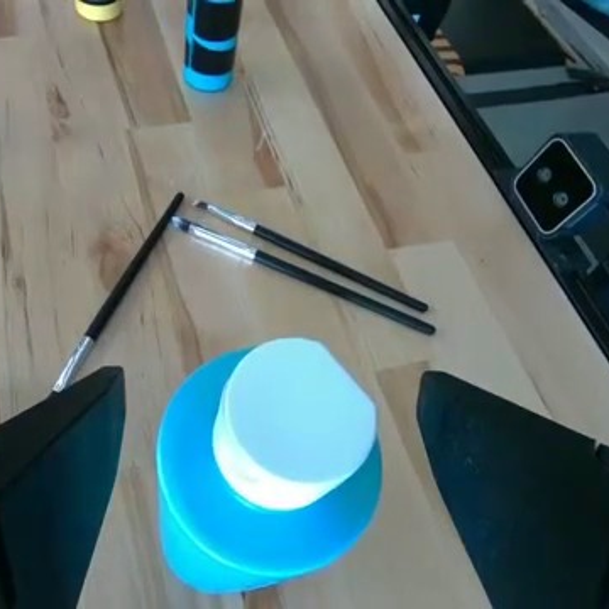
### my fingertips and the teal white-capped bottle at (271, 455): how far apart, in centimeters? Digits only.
2.0

